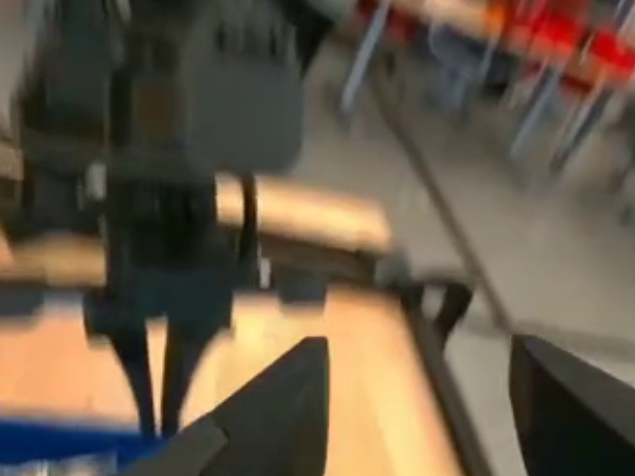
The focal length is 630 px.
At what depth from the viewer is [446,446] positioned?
52.7cm

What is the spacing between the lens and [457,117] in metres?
4.043

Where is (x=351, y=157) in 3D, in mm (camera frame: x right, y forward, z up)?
(169, 2978, 381)

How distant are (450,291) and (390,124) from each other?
9.477ft

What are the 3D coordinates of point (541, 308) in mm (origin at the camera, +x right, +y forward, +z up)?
(911, 2462, -287)

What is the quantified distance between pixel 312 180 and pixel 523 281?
995mm

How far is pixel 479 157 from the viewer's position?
11.774ft

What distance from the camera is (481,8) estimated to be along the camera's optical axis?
10.139ft

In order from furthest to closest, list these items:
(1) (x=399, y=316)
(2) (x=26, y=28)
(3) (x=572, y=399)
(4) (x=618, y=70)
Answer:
(4) (x=618, y=70)
(2) (x=26, y=28)
(1) (x=399, y=316)
(3) (x=572, y=399)

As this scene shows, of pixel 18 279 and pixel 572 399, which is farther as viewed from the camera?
pixel 18 279

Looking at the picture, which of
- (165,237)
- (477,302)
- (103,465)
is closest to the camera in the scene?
(165,237)

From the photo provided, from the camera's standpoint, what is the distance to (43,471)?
0.397 m

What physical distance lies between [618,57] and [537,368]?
11.885 feet

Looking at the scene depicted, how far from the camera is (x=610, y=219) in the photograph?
354.6 centimetres

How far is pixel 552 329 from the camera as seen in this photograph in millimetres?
2366

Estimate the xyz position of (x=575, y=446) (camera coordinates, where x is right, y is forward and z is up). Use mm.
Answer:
(33, 76, -27)

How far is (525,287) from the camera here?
8.415 feet

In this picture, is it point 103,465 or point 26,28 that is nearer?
point 103,465

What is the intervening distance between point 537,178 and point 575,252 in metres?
0.765

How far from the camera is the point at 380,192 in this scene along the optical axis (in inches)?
110.35

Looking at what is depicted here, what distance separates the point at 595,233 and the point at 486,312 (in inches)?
53.98

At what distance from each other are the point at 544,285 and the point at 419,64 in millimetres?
2013

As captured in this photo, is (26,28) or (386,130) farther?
(386,130)
